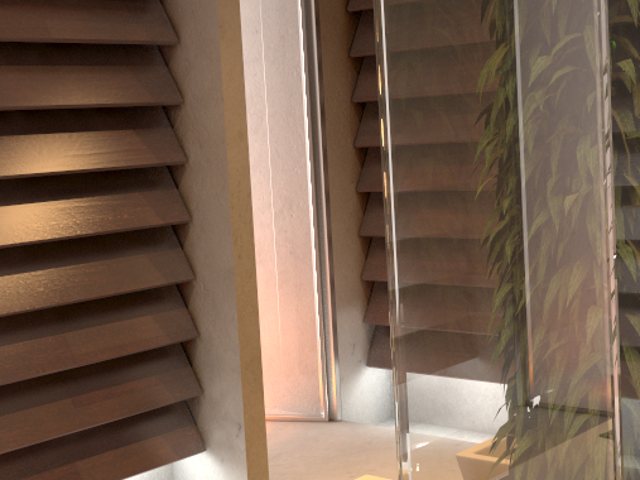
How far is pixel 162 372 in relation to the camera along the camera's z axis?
3567 mm

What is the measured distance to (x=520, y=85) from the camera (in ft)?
4.99

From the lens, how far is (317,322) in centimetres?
469

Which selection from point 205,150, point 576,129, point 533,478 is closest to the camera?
point 576,129

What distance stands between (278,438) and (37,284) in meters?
1.62

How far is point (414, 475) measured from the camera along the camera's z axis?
1.70 meters

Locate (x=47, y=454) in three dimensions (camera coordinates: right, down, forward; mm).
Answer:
(-800, 628, 3246)

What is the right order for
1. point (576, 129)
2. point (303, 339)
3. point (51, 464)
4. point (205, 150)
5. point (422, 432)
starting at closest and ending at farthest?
point (576, 129), point (422, 432), point (51, 464), point (205, 150), point (303, 339)

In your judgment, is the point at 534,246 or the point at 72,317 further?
the point at 72,317

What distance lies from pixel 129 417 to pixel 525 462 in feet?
7.02

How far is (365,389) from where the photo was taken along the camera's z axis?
486cm

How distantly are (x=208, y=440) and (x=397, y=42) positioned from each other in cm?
228

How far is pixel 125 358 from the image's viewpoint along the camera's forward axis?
3.50m

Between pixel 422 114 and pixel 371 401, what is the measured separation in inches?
134

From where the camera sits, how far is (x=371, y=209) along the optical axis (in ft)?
15.8

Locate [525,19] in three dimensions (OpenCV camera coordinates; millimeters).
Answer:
(272, -292, 1504)

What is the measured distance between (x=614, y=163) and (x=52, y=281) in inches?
82.5

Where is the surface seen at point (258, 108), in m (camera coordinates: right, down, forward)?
(-0.26, -0.55, 4.66)

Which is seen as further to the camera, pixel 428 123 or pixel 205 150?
pixel 205 150

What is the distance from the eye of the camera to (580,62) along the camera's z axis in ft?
4.80

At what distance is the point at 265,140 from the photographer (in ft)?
15.3

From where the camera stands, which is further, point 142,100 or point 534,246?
point 142,100

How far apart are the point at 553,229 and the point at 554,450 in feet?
0.99
